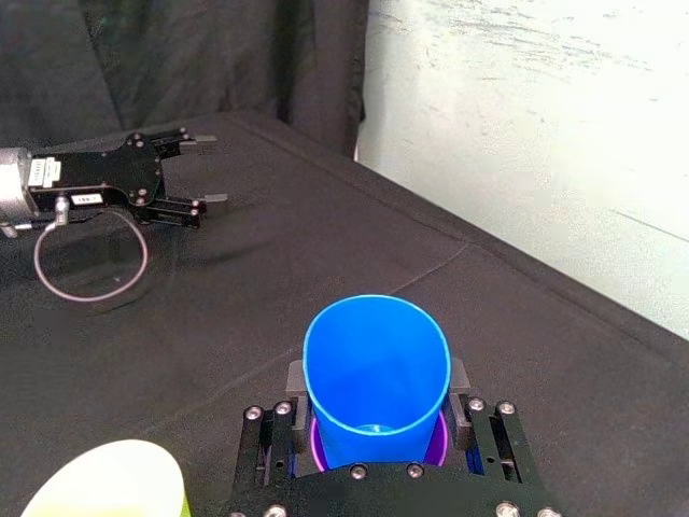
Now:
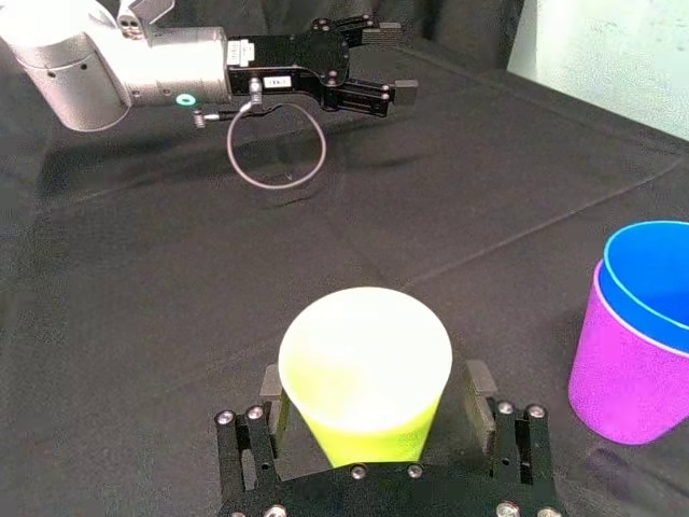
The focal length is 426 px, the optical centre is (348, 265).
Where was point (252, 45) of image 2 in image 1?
[58, 164]
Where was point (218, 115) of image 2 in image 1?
[30, 225]
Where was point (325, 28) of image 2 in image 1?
[139, 144]
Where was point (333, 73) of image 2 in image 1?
[142, 192]
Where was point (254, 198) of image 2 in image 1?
[76, 305]
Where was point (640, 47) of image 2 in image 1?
[457, 130]
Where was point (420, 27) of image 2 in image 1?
[274, 107]
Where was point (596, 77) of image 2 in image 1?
[430, 151]
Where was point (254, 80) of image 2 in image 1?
[61, 199]
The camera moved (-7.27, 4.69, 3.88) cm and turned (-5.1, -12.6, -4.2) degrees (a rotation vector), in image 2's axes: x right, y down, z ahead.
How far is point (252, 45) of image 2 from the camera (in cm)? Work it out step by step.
Same point in image 1: (58, 164)
Lens distortion: small
Corrected for the turn = (58, 164) rotated by (5.1, 12.6, 4.2) degrees = (182, 120)
Shift in y = 120 − 45 = 75 px
Pixels from centre = 120 − 265 = -145 px
Depth = (focal length × move down − pixels from centre × move ahead) ÷ shift = (426 × 4.69 − (-145) × 3.88) ÷ 75 = (1997.94 − (-562.6)) ÷ 75 = 2560.54 ÷ 75 = 34.1 cm
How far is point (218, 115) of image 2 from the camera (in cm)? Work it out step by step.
Same point in image 1: (30, 225)
Lens distortion: small
Corrected for the turn = (30, 225) rotated by (5.1, 12.6, 4.2) degrees = (158, 176)
Shift in y = 176 − 115 = 61 px
Pixels from centre = 176 − 265 = -89 px
Depth = (focal length × move down − pixels from centre × move ahead) ÷ shift = (426 × 4.69 − (-89) × 3.88) ÷ 61 = (1997.94 − (-345.32)) ÷ 61 = 2343.26 ÷ 61 = 38.4 cm
